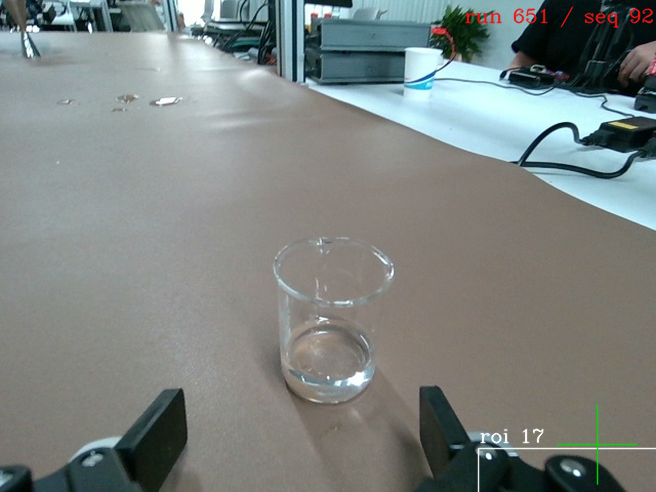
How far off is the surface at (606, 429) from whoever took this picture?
Around 6.5 inches.

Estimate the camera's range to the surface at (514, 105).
29.5 inches from the camera.

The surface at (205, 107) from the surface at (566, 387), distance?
Roughly 22.9 inches.

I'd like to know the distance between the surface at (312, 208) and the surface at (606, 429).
It comes to 9.2 inches.

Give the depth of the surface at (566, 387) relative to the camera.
Looks like 7.1 inches.

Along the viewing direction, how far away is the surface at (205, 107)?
23.5 inches or so.

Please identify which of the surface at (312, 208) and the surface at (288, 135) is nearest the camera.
Closer: the surface at (312, 208)

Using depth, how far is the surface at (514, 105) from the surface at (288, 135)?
roughly 19.5 inches

